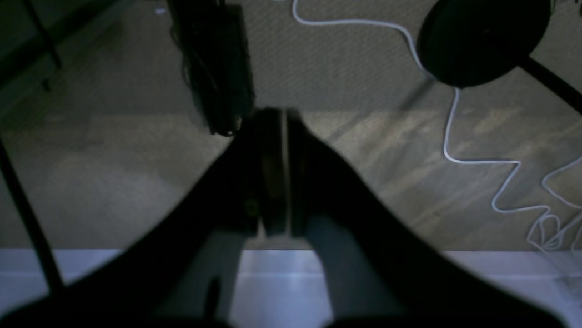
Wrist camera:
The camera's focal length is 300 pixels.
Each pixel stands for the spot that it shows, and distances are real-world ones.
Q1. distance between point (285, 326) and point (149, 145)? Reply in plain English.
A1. Going straight from point (285, 326) to point (149, 145) covers 28.4 in.

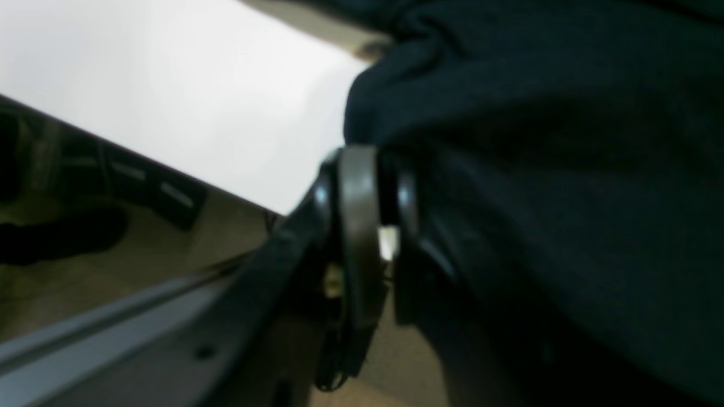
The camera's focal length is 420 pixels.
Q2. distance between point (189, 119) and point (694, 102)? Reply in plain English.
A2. Going straight from point (189, 119) to point (694, 102) covers 6.9 in.

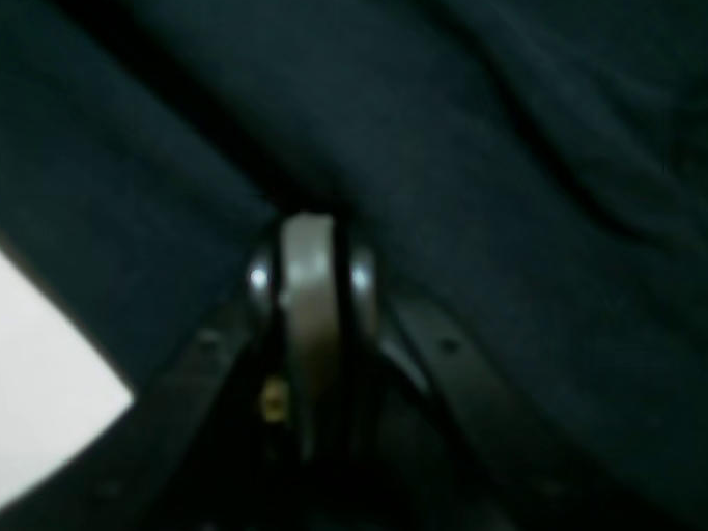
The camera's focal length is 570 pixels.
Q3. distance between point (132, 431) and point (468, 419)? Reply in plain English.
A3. Going straight from point (132, 431) to point (468, 419) covers 1.5 in.

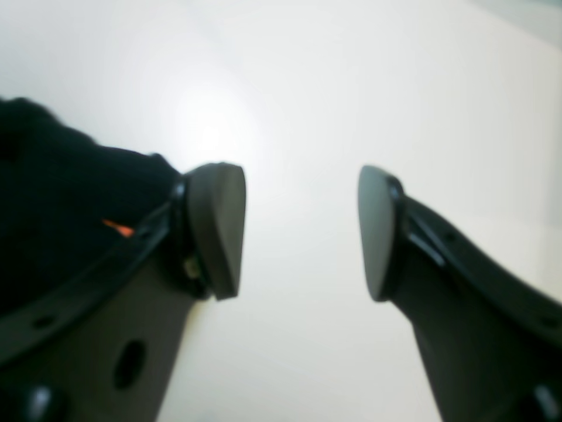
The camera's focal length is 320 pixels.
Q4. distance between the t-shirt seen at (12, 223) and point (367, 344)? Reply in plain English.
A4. Going straight from the t-shirt seen at (12, 223) to point (367, 344) covers 9.7 in.

